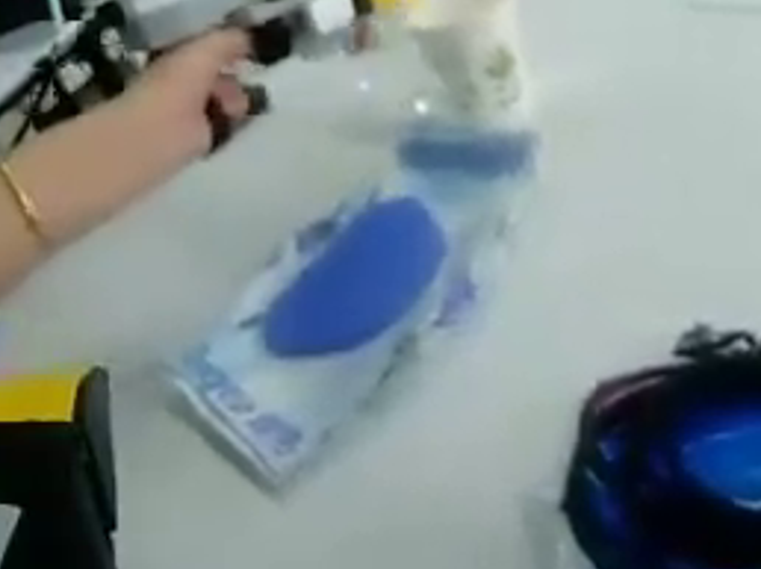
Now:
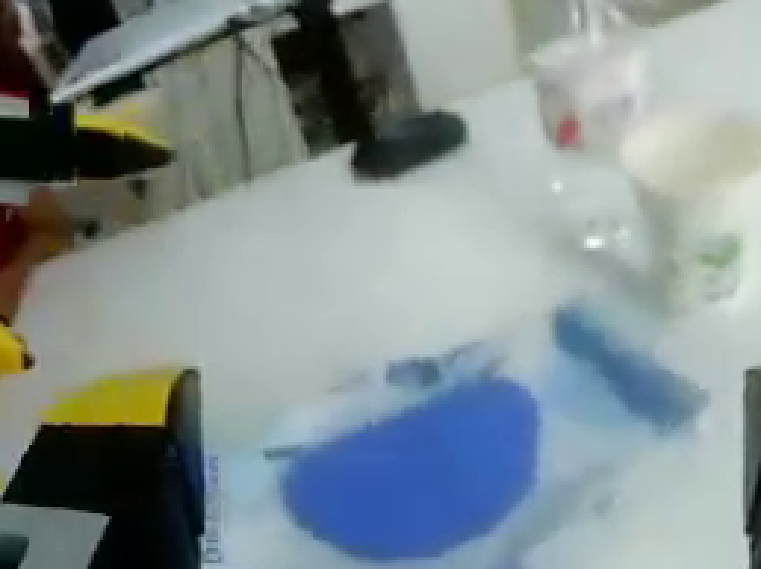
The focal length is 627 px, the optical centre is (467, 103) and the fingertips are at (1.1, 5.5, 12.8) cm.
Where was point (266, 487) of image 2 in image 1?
[254, 347]
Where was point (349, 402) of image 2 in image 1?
[277, 273]
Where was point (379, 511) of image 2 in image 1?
[344, 313]
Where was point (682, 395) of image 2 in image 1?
[519, 144]
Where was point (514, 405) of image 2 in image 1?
[404, 209]
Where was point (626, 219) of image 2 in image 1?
[425, 89]
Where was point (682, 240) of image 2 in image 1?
[471, 64]
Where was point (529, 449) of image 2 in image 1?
[431, 227]
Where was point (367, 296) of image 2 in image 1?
[252, 211]
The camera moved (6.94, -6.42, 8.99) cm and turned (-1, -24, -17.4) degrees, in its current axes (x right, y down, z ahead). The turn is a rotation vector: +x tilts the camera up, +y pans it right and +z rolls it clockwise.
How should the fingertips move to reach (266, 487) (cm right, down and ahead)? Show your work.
In image 1: (254, 347)
Lens distortion: too large to triangulate
Depth by eye ≈ 21.5 cm
Right of the camera ≈ -8.3 cm
Down from the camera ≈ 16.0 cm
Offset = (right, down, depth) − fingertips = (-8.3, 16.0, 21.5) − (1.1, 5.5, 12.8) = (-9.4, 10.5, 8.7) cm
Would the fingertips close on that exact spot? no
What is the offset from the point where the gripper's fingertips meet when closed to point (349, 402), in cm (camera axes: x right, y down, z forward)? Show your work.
In image 1: (277, 273)
Lens distortion: too large to triangulate
Depth by eye ≈ 26.2 cm
Right of the camera ≈ -5.5 cm
Down from the camera ≈ 13.8 cm
Offset = (right, down, depth) − fingertips = (-5.5, 13.8, 26.2) − (1.1, 5.5, 12.8) = (-6.6, 8.3, 13.4) cm
Would the fingertips close on that exact spot? no
